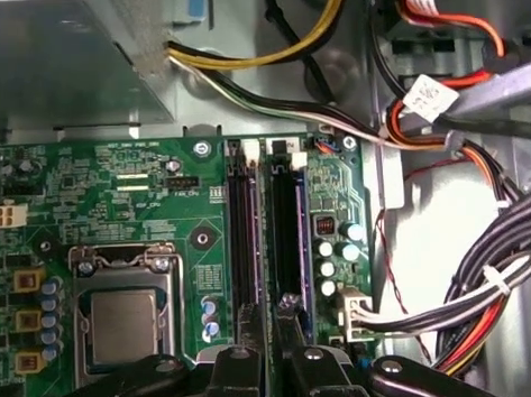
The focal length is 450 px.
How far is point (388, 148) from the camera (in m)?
0.23
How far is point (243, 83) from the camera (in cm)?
23.3
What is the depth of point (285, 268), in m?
0.21
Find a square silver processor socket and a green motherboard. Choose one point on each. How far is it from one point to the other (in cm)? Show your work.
Square silver processor socket: at (125, 329), depth ≈ 20.4 cm
Green motherboard: at (47, 266), depth ≈ 21.1 cm
Offset in the image plane ≈ 4.7 cm
Depth offset = 21.1 - 20.4 = 0.7 cm
Distance = √(offset in the image plane² + depth offset²) = √(4.7² + 0.7²) = 4.8 cm
